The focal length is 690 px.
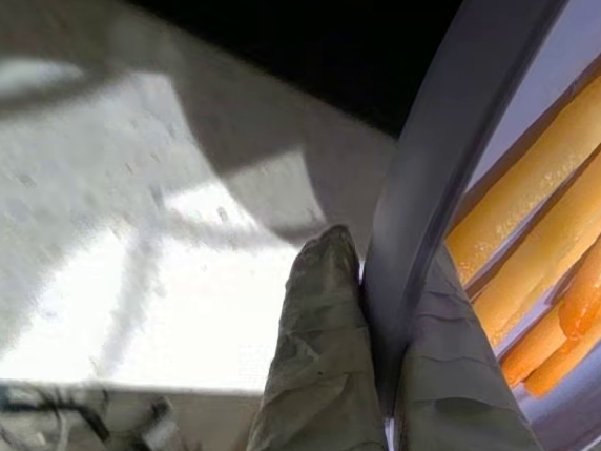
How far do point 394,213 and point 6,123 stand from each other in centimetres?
8.3

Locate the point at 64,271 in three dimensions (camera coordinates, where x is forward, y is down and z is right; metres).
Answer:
(0.167, 0.011, -0.057)

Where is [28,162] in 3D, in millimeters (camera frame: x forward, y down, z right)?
(147, -13, -57)

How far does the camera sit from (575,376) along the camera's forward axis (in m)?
0.216

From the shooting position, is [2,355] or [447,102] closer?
[447,102]

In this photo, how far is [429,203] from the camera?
0.321ft

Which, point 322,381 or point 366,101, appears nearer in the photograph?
point 322,381

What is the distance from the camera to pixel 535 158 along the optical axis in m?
0.151

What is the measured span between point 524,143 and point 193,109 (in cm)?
7.4

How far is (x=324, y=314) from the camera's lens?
103 millimetres

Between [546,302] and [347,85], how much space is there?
0.262ft

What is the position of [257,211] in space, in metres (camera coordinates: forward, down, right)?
(0.189, -0.003, -0.012)

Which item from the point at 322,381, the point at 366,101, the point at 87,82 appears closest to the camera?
the point at 322,381

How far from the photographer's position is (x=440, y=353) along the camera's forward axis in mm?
96

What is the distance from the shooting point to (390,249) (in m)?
0.104

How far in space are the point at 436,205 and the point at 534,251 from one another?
7.8cm

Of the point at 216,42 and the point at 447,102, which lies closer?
the point at 447,102

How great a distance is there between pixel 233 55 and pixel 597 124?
0.266 ft

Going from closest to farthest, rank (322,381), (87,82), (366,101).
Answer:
(322,381) → (87,82) → (366,101)

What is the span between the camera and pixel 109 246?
0.170 m

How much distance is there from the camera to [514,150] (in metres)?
0.150

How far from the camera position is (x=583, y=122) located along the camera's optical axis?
0.151 m

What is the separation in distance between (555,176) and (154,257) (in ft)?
0.327
